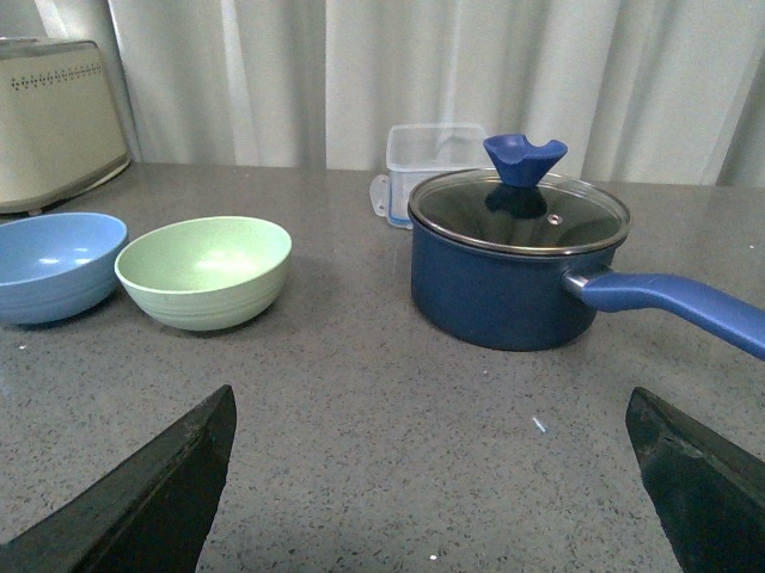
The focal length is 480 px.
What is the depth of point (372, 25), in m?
0.638
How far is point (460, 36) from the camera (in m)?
0.627
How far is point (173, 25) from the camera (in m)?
0.672
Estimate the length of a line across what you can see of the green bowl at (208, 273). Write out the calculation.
Actual size ≈ 12.5 cm
Opposite edges: (116, 273), (286, 273)
Apparent size = 286 − 116 = 170 px
